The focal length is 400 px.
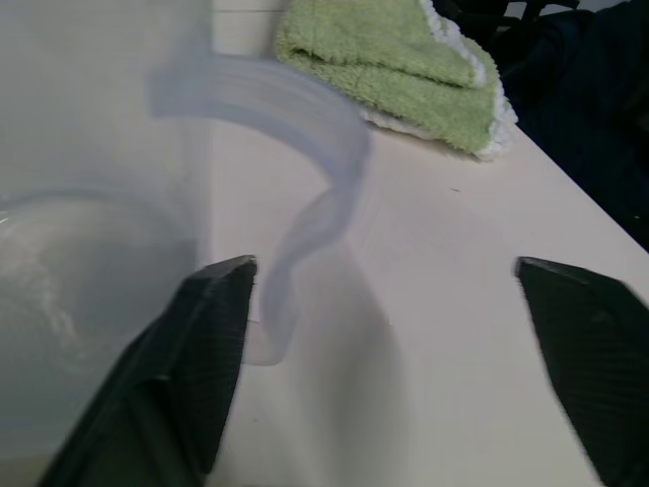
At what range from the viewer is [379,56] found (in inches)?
8.71

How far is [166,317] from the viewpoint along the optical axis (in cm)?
6.6

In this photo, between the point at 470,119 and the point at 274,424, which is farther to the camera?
the point at 470,119

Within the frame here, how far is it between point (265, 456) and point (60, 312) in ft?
0.247

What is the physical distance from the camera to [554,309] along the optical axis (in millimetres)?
84

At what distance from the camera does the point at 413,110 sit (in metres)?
0.219

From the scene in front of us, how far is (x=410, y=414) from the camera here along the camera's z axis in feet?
0.422

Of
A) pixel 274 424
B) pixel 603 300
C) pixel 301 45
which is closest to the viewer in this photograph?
pixel 603 300

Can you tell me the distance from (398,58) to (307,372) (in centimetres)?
17.7

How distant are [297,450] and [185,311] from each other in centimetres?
6.9

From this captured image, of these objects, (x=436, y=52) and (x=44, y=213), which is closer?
(x=44, y=213)

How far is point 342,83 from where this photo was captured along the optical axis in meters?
0.218

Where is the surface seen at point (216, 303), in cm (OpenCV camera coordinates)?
(-1.9, 1.1, 7.2)

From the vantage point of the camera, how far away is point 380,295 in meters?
0.156

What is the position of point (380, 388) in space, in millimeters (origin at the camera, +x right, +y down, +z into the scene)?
(20, 48, 132)

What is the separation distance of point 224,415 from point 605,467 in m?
0.067

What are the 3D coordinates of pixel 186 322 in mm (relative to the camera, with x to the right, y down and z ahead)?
(-21, 12, 64)

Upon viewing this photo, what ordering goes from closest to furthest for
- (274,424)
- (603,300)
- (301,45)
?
1. (603,300)
2. (274,424)
3. (301,45)

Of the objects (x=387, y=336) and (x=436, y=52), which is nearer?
(x=387, y=336)

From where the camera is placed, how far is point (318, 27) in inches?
9.10

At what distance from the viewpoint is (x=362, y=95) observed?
21.7cm

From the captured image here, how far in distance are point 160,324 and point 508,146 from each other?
8.75 inches

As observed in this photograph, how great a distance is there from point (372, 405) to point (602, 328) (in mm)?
78
